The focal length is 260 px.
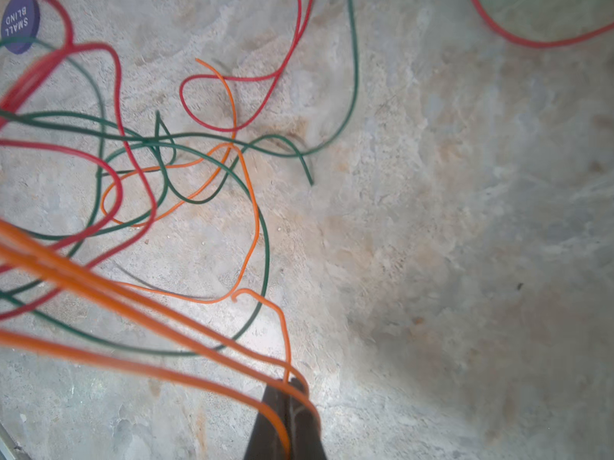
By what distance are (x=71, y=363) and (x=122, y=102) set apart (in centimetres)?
19.8

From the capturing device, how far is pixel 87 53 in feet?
0.659

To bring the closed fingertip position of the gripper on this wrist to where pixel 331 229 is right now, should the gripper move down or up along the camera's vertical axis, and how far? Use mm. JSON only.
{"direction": "up", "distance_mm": 55}

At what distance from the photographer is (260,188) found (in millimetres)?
160

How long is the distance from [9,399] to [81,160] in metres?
0.214

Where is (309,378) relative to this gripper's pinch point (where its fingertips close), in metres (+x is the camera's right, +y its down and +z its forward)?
(0.010, 0.025, 0.054)

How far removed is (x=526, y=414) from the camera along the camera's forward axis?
125mm

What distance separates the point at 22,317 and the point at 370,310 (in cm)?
29.6

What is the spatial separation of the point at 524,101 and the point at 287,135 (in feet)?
0.380

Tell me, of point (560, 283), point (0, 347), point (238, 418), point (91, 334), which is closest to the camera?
point (560, 283)

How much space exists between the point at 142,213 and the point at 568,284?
244 millimetres

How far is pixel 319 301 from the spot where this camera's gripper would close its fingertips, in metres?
0.060

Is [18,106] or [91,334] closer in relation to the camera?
[91,334]

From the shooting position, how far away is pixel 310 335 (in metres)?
0.147

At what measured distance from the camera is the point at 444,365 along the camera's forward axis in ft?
0.435

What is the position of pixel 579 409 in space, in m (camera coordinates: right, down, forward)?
(0.118, 0.073, 0.121)

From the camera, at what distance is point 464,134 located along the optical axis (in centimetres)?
13.9

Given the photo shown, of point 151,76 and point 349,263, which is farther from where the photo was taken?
point 151,76

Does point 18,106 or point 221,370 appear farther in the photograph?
point 18,106

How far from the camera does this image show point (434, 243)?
138mm

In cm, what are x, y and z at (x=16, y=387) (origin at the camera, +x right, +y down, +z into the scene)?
(-26.0, 13.1, 19.9)

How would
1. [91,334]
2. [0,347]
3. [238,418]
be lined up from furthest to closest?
[0,347] > [91,334] > [238,418]

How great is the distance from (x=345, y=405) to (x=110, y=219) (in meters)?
0.204

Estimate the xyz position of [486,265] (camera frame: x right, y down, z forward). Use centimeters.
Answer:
(8.5, 1.6, 13.2)

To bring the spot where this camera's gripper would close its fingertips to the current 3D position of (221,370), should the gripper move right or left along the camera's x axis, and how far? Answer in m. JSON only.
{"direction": "left", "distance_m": 0.046}

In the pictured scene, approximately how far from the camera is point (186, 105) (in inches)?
6.92

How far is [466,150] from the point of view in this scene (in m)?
0.138
